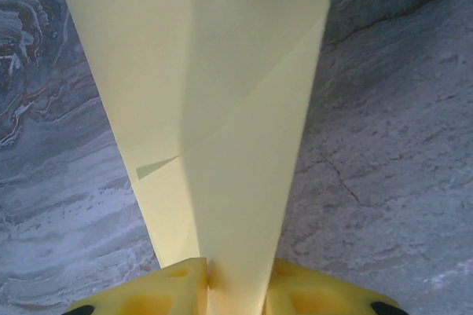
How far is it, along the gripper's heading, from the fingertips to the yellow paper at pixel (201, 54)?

roughly 0.051 metres

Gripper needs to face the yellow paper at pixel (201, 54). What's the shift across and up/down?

left by 0.011 metres, then up by 0.057 metres

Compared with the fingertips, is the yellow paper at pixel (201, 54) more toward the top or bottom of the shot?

top

